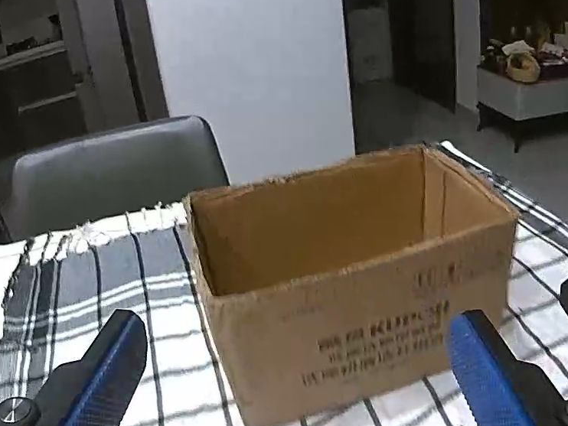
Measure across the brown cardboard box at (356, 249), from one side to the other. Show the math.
Real span ≈ 20.4 cm
Opposite edges: (338, 164), (388, 390)
Apparent span = √((388 - 338)² + (390 - 164)²) = 231 px
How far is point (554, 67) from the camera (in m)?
2.188
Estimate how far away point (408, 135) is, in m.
2.660
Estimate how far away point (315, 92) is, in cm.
153.0
